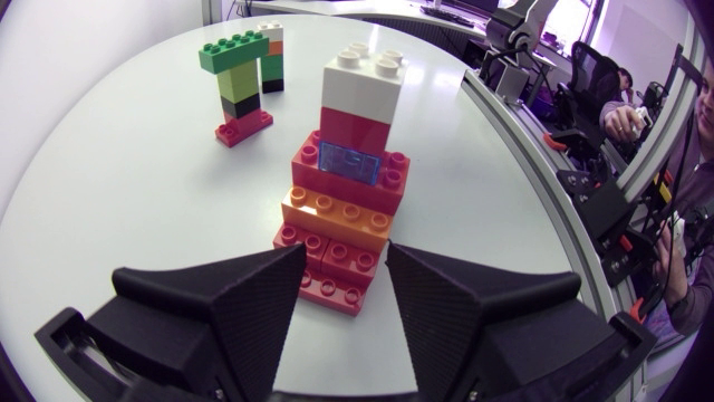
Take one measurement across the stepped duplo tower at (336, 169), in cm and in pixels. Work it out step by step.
Actual size ≈ 6.3 cm
Opposite edges: (294, 155), (403, 193)
Size in pixels = √((403 - 294)² + (193 - 155)²) = 115 px
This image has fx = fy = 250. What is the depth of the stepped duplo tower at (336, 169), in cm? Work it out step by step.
Depth = focal length × actual size / size in pixels = 250 × 6.3 / 115 = 13.7 cm
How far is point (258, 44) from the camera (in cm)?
20.3
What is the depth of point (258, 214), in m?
0.199
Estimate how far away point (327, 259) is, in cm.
14.1
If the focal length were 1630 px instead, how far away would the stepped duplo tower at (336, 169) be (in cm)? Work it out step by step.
Depth = focal length × actual size / size in pixels = 1630 × 6.3 / 115 = 89.3 cm
